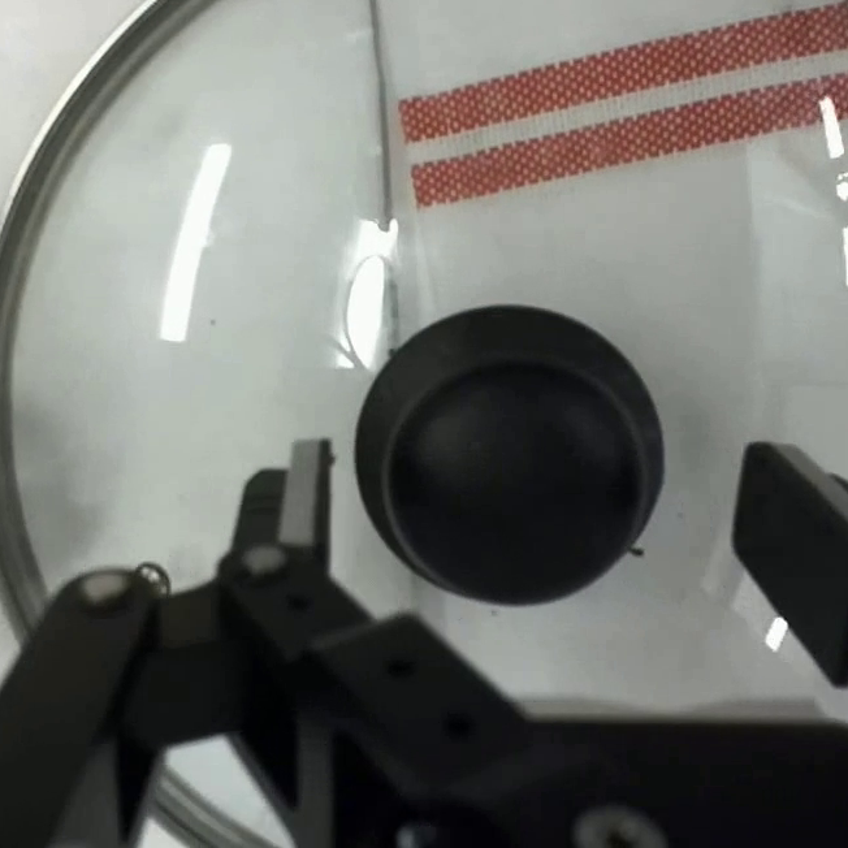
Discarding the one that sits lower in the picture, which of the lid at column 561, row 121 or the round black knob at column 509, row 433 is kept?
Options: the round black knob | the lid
the lid

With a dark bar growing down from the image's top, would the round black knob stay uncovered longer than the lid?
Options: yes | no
yes

